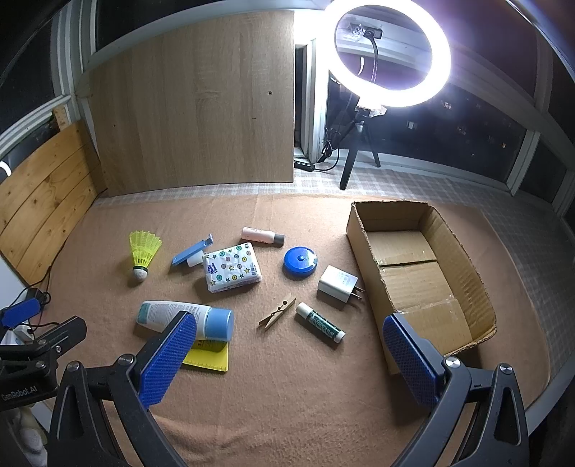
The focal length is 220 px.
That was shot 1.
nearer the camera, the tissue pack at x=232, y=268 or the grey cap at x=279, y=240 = The tissue pack
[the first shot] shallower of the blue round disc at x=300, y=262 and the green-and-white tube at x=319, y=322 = The green-and-white tube
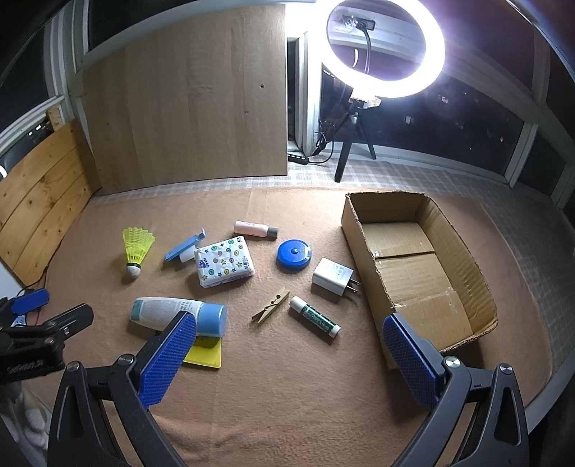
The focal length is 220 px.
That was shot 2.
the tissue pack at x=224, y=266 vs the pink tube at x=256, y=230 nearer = The tissue pack
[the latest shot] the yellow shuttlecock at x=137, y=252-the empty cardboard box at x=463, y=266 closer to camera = The empty cardboard box
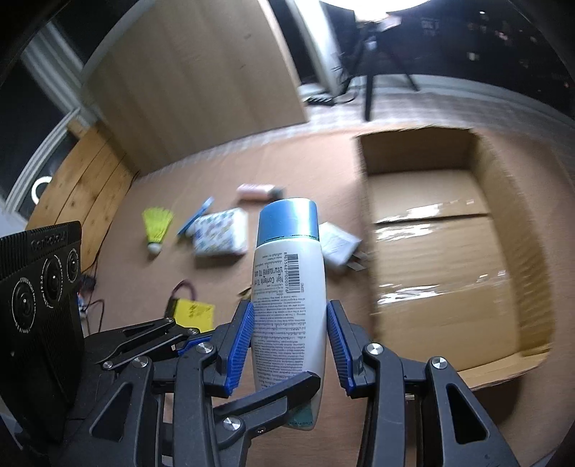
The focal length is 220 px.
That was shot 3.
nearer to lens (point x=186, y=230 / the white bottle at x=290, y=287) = The white bottle at x=290, y=287
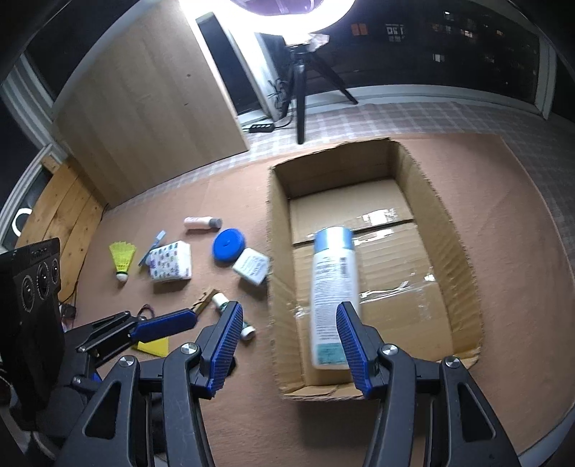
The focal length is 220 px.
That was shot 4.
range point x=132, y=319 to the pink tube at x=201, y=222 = 20.7 centimetres
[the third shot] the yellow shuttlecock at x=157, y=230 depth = 35.0 centimetres
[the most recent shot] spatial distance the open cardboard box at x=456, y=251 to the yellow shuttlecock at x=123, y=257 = 52.2 centimetres
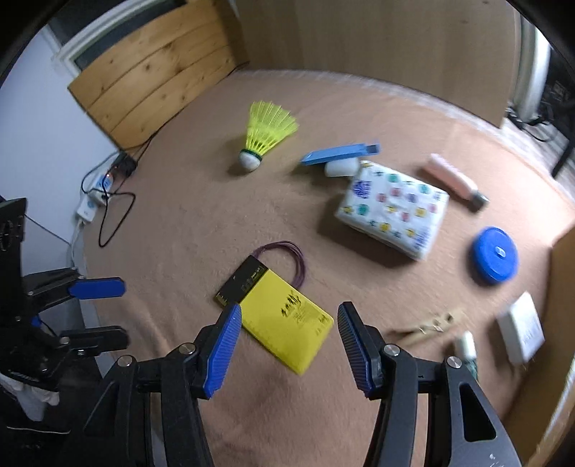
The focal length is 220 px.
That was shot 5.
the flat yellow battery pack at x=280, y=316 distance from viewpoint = 16.5 centimetres
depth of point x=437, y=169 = 16.3 centimetres
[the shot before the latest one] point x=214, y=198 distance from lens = 37.7 centimetres
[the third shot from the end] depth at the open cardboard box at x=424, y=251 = 19.8 centimetres
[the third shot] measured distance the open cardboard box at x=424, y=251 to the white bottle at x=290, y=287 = 16.5 centimetres
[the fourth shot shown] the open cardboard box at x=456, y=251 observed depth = 15.5 centimetres
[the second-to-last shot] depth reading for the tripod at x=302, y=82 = 31.2 centimetres
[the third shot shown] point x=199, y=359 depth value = 6.9 centimetres
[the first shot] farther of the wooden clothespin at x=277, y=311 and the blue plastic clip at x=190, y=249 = The blue plastic clip
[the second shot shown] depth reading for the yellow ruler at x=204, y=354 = 23.2 centimetres
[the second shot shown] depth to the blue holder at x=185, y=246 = 31.3 centimetres
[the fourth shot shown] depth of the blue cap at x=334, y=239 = 22.6 centimetres
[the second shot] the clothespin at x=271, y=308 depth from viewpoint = 26.6 centimetres
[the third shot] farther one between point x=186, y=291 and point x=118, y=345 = Point x=186, y=291
